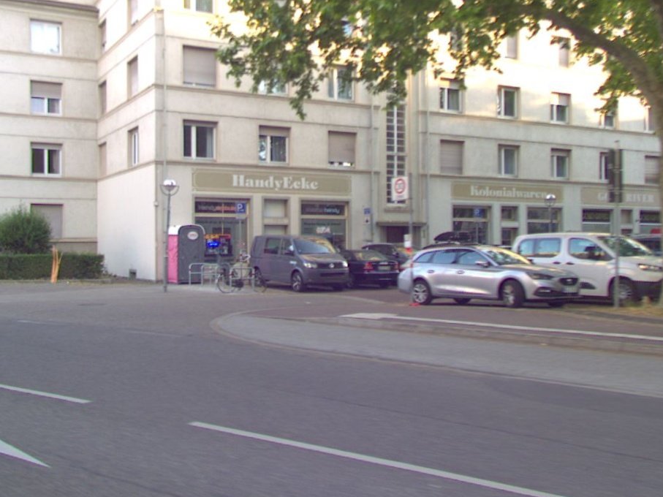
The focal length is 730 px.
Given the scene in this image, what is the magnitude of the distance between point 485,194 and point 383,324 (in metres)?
26.1

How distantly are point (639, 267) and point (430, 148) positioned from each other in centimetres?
1956

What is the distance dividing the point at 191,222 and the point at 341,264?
24.5 feet

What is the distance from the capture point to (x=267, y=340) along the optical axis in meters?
11.9

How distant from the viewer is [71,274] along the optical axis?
27.6 meters

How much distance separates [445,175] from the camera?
122 ft

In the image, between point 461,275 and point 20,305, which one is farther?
point 20,305

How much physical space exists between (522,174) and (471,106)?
4.74m

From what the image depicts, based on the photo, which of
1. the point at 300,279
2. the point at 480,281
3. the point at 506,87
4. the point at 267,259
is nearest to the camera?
the point at 480,281

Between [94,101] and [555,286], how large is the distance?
27193mm

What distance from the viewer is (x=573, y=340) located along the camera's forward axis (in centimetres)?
1186

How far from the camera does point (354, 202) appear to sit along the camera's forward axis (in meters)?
34.0

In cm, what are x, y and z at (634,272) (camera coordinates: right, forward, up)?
(684, 1776, -53)

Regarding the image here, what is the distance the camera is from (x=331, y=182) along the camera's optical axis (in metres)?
33.3

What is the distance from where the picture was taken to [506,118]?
39.5 m

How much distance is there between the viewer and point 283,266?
26182 mm

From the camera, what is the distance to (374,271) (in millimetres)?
26553

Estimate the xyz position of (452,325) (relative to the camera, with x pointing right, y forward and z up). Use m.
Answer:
(2.11, 13.39, -1.32)

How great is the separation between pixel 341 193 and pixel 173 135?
27.4 feet

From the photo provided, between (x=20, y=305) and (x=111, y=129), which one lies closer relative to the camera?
(x=20, y=305)

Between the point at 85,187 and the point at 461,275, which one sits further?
the point at 85,187

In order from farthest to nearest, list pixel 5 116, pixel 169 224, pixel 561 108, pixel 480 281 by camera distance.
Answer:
pixel 561 108, pixel 5 116, pixel 169 224, pixel 480 281

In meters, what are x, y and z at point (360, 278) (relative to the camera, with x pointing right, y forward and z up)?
(0.99, 26.55, -1.04)
